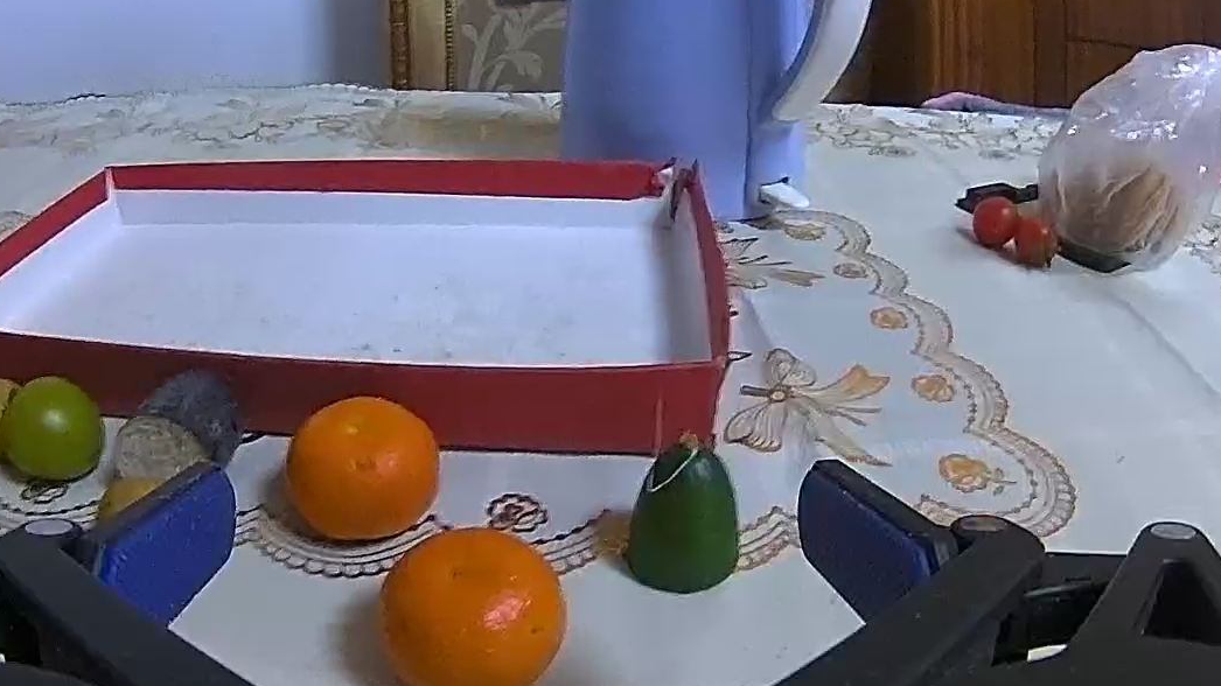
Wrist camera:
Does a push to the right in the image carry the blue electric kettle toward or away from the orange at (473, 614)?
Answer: Away from
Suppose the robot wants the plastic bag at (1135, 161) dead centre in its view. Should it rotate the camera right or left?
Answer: Right
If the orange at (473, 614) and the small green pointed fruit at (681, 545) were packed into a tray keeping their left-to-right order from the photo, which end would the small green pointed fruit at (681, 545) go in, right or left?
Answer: Right
